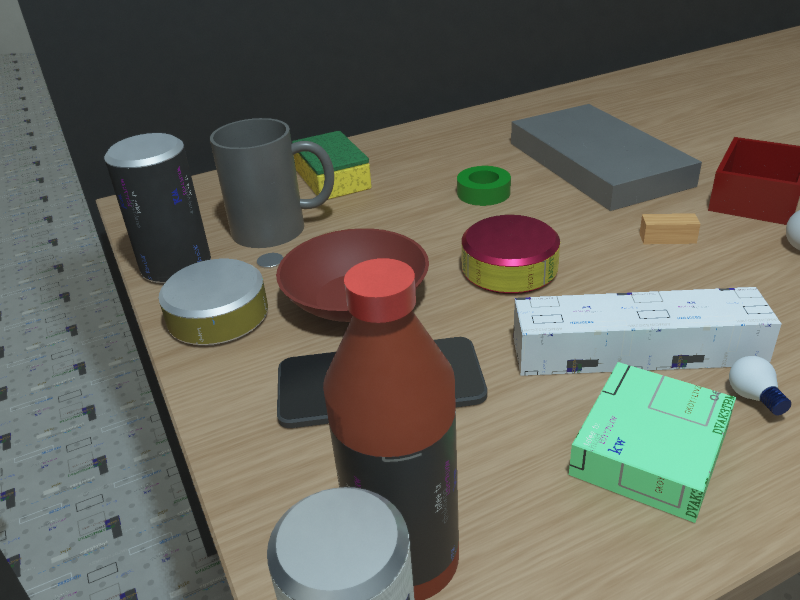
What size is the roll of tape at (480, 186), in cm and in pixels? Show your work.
True size ≈ 5.4 cm
Opposite edges: (457, 186), (510, 186)
Size in the image = 510 - 457 = 53 px
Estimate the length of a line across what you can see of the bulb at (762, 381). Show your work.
True size ≈ 2.5 cm
Opposite edges: (753, 399), (772, 366)
Size in the image = √((772 - 753)² + (399 - 366)²) = 38 px
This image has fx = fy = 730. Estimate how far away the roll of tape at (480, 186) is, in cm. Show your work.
Distance = focal length × true size / size in the image = 730 × 5.4 / 53 = 74.4 cm
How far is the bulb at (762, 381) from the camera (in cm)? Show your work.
Distance = focal length × true size / size in the image = 730 × 2.5 / 38 = 48.0 cm
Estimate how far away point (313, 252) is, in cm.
65.4
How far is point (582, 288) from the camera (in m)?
0.626
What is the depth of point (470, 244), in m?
0.629
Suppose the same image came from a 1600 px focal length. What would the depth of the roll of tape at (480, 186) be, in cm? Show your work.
Distance = focal length × true size / size in the image = 1600 × 5.4 / 53 = 163.0 cm
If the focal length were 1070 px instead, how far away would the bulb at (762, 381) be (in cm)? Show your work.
Distance = focal length × true size / size in the image = 1070 × 2.5 / 38 = 70.4 cm
